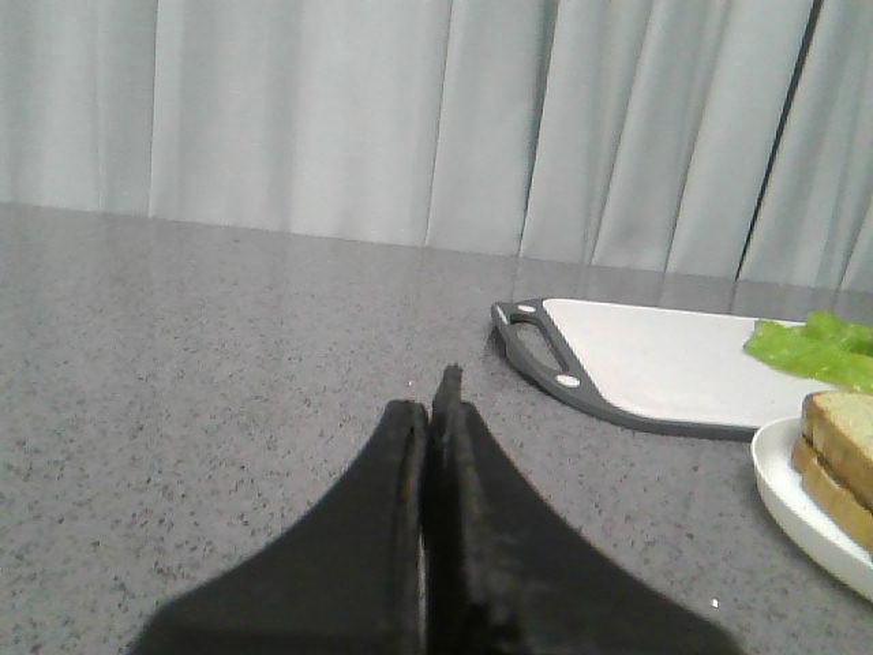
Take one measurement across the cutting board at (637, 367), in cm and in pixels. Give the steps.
True size ≈ 23.7 cm
Edges: (507, 355), (831, 387)
Size in pixels = √((831 − 507)² + (387 − 355)²) = 326 px
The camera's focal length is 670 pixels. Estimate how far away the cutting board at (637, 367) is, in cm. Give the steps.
Distance = focal length × true size / size in pixels = 670 × 23.7 / 326 = 48.7 cm
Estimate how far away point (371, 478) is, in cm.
9.2
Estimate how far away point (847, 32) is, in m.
0.75
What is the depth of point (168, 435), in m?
0.33
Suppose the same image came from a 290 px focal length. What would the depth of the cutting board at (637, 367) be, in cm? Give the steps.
Distance = focal length × true size / size in pixels = 290 × 23.7 / 326 = 21.1 cm
